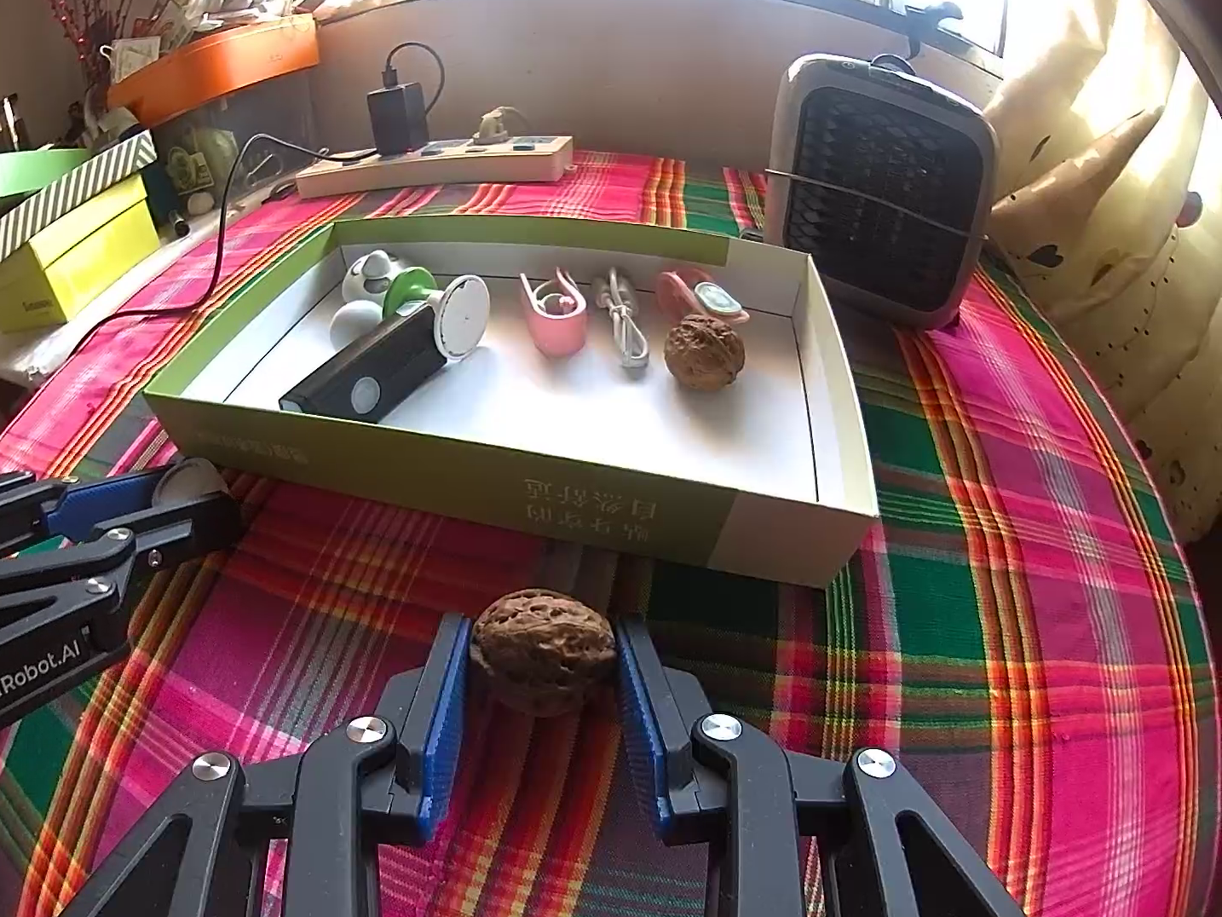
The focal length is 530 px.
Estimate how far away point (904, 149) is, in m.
0.15
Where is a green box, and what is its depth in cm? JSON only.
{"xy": [769, 458], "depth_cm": 16.1}
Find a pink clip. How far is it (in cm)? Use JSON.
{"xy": [556, 316], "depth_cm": 18.8}
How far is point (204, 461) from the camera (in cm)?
15.3
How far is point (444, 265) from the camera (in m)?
0.24
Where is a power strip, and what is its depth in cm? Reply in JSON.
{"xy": [519, 158], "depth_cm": 35.0}
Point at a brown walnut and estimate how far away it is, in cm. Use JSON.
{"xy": [542, 647], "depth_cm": 10.3}
